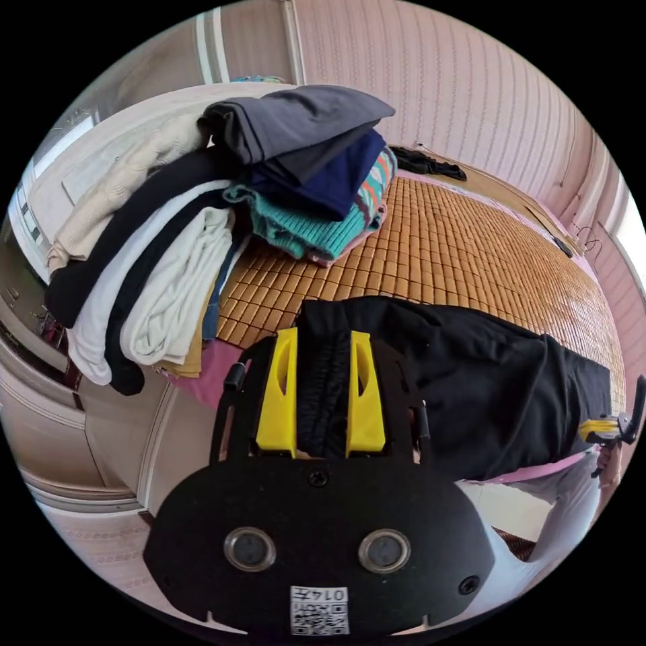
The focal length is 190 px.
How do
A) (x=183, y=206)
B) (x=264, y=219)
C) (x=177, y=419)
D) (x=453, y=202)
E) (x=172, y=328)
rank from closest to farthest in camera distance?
(x=183, y=206)
(x=172, y=328)
(x=264, y=219)
(x=453, y=202)
(x=177, y=419)

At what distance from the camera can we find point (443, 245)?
0.415 metres

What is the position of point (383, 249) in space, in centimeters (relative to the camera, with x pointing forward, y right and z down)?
(41.0, 13.7, -18.9)

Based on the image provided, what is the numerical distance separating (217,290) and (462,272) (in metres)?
0.536

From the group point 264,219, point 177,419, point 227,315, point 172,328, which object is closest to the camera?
point 172,328

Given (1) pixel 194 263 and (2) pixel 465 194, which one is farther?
(2) pixel 465 194

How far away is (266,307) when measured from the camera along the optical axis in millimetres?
351

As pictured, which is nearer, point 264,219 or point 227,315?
point 264,219

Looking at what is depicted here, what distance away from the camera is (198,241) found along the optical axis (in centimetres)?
24.1

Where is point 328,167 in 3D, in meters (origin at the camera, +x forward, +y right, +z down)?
(0.243, 0.006, -0.266)

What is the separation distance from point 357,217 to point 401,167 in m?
0.899

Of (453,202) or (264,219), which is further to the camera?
(453,202)

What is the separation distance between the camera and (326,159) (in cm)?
22.0

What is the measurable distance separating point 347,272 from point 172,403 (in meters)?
1.218

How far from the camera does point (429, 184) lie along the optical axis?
0.637 meters

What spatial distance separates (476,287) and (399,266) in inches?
7.52

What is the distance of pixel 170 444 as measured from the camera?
774 mm

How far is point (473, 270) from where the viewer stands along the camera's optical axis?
37.0 cm

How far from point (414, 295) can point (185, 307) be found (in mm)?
401

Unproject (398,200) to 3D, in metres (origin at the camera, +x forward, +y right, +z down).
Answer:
(0.544, 0.259, -0.454)

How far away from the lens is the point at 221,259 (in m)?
0.307

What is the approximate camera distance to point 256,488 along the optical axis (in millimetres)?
42

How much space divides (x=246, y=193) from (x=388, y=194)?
1.849ft
